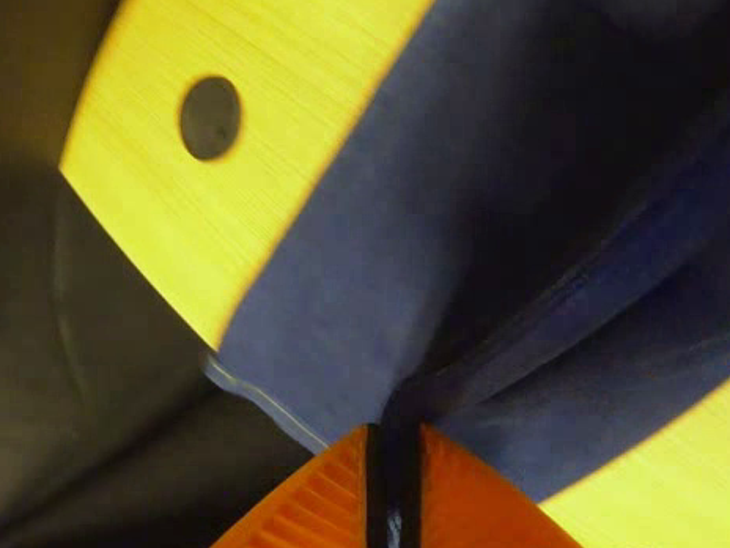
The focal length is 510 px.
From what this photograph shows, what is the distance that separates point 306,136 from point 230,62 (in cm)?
5.9

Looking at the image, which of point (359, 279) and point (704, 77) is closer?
point (704, 77)

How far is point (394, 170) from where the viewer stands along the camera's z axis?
188mm

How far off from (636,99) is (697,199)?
0.140ft

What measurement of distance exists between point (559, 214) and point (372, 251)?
3.01 inches

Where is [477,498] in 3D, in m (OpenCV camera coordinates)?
(0.026, 0.062, 0.108)

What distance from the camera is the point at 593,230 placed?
0.159 metres

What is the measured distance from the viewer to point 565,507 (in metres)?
0.203

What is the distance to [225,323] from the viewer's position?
0.255m

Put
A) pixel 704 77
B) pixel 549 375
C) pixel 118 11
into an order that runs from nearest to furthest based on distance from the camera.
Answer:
pixel 704 77 → pixel 549 375 → pixel 118 11

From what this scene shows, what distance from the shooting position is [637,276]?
151 mm

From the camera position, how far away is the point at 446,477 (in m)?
0.119

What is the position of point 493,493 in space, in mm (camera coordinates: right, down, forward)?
(30, 61, 109)

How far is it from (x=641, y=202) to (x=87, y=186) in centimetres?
30.2

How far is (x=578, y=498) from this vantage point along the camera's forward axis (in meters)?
0.199

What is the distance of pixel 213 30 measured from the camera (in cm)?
20.8

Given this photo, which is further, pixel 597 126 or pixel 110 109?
pixel 110 109

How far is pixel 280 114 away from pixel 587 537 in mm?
275

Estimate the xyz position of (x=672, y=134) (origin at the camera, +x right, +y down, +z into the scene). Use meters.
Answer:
(0.101, -0.050, 0.137)

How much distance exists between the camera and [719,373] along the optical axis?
6.07 inches

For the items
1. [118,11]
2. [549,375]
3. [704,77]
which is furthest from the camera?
[118,11]

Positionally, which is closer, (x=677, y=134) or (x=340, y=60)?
(x=677, y=134)

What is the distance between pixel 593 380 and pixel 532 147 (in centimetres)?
10.0
